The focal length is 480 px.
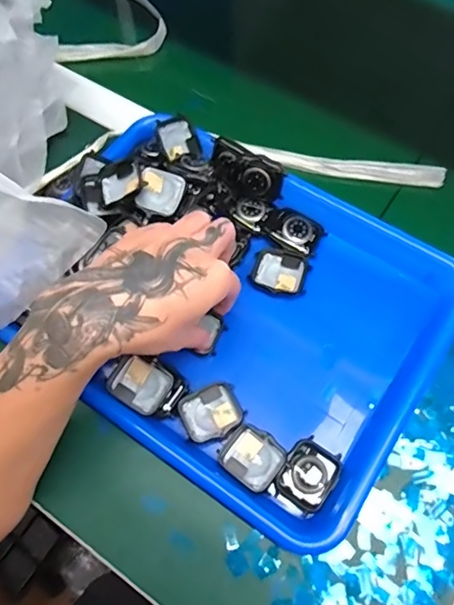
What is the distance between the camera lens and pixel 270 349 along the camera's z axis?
15.09 inches

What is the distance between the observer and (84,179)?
0.412 metres

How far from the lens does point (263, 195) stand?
0.417 m

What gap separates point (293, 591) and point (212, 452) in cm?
10.5

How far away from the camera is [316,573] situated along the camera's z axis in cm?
32.2

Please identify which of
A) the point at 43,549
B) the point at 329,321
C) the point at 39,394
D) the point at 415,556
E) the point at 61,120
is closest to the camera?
the point at 39,394

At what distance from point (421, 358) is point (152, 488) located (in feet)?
0.724

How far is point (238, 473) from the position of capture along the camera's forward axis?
0.343 m

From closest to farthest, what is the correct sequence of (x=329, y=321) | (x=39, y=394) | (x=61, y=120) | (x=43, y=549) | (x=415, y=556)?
(x=39, y=394)
(x=415, y=556)
(x=329, y=321)
(x=61, y=120)
(x=43, y=549)

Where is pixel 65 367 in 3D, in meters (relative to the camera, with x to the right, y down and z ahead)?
(-0.091, 0.037, 0.270)

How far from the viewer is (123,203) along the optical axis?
0.400 meters

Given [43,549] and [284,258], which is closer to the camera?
[284,258]

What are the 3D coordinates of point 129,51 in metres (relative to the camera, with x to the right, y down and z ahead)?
(-0.104, -0.269, 0.522)

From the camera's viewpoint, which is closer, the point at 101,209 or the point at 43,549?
the point at 101,209

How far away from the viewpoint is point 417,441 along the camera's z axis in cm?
35.2

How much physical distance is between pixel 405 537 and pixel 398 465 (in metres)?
0.047

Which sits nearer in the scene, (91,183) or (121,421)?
(121,421)

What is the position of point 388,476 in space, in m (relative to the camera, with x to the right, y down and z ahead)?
(0.116, 0.126, 0.344)

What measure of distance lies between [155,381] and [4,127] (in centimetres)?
24.9

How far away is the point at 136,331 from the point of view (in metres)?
0.276

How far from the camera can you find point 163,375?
1.187 ft

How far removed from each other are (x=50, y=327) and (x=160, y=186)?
0.589ft

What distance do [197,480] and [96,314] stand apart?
15.5 centimetres
